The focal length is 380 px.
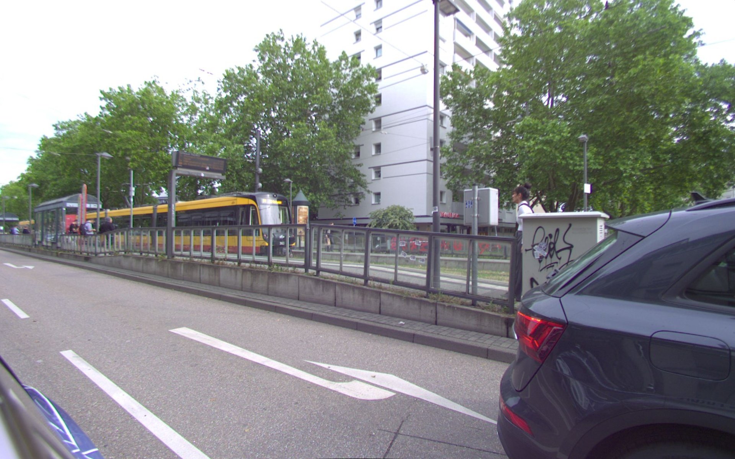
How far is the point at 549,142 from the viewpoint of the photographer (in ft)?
79.3

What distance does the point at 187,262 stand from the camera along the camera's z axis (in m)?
10.4

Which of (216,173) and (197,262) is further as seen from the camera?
(216,173)

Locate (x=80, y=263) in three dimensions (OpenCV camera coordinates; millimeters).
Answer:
(-12506, 1526, 16989)

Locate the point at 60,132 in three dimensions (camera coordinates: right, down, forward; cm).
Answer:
(-3970, -1222, 5032)

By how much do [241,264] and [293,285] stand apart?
7.67 ft

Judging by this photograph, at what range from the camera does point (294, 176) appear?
37579 millimetres

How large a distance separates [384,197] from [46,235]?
29.4 m

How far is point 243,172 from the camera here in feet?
130

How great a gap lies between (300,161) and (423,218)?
1287 cm

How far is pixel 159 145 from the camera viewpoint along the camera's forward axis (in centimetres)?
4120

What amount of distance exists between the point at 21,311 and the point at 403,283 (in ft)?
24.5

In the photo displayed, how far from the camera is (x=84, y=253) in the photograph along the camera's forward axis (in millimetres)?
17610

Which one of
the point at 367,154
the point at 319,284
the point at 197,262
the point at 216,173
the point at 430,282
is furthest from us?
the point at 367,154

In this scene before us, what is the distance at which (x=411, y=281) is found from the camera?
6.54 m

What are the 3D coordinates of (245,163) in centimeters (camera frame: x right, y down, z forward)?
(-1260, -681, 4143)

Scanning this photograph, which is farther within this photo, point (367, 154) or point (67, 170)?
point (67, 170)

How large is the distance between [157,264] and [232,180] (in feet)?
85.8

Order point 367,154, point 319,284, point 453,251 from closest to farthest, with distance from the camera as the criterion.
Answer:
point 319,284 < point 453,251 < point 367,154

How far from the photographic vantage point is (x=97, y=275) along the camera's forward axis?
1326 centimetres

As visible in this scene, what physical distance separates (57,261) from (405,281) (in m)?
19.8

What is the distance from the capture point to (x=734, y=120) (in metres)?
29.3

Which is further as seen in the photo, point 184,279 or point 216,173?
point 216,173
